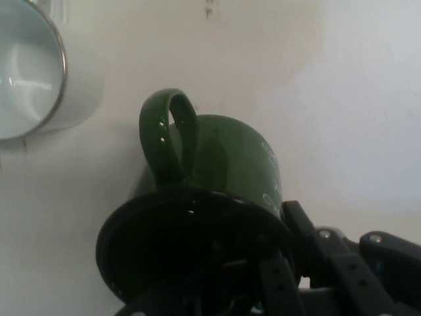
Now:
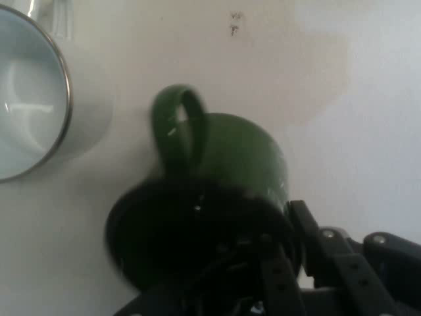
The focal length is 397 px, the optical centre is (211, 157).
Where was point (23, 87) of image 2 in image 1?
[25, 66]
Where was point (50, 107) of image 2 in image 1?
[49, 85]
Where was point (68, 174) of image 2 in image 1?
[65, 143]
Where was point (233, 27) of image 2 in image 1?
[208, 10]
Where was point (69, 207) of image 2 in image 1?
[67, 171]
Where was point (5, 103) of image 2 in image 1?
[9, 78]
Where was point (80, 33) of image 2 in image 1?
[74, 17]
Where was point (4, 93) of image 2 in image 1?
[8, 71]
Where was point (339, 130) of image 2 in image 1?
[302, 100]
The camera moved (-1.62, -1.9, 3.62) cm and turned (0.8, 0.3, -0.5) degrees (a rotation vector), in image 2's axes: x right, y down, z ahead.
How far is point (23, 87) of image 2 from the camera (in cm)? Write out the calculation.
Match in image 1: (25, 66)
Lens distortion: small
With the camera's turn undone = (25, 66) rotated by (-0.8, -0.3, 0.5) degrees = (24, 70)
Disparity in y = 70 - 87 = -17 px
Pixels from centre = 70 - 157 = -87 px
Depth = (focal length × move down - pixels from centre × move ahead) / disparity = (397 × (-1.9) - (-87) × 3.62) / (-17) = (-754.3 - (-314.94)) / (-17) = -439.36 / (-17) = 25.8 cm
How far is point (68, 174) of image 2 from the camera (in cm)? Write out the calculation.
Match in image 1: (65, 143)
Lens distortion: small
With the camera's turn undone = (65, 143) rotated by (-0.8, -0.3, 0.5) degrees = (63, 147)
Disparity in y = 147 - 174 = -27 px
Pixels from centre = 147 - 157 = -10 px
Depth = (focal length × move down - pixels from centre × move ahead) / disparity = (397 × (-1.9) - (-10) × 3.62) / (-27) = (-754.3 - (-36.2)) / (-27) = -718.1 / (-27) = 26.6 cm
